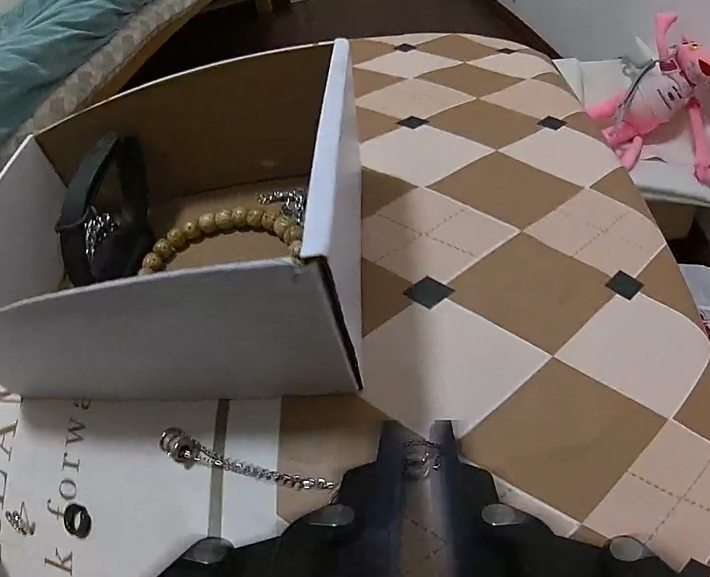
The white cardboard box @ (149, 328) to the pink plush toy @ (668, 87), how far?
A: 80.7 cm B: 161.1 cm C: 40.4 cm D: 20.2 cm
A
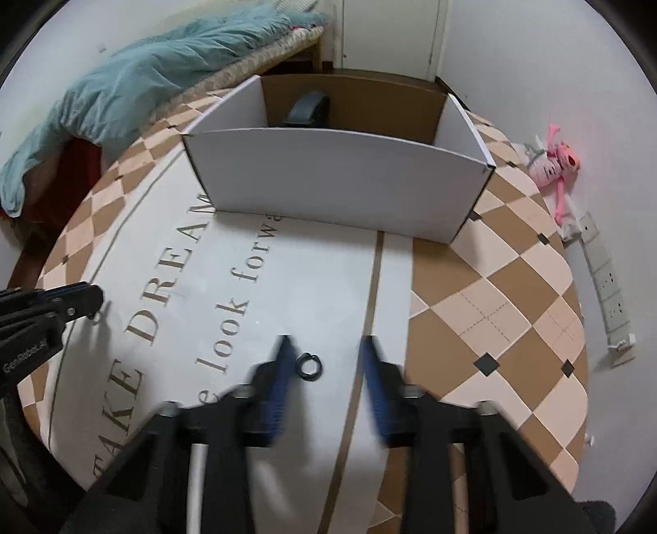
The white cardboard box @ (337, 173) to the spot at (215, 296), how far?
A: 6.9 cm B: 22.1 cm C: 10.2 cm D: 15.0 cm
C
